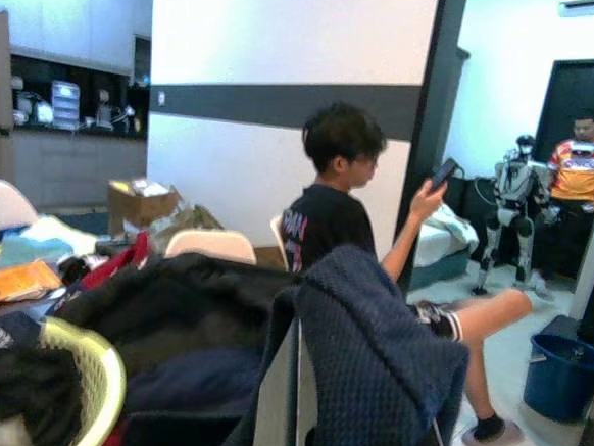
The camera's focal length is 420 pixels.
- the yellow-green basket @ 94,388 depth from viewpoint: 43.9 centimeters.
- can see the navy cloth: YES.
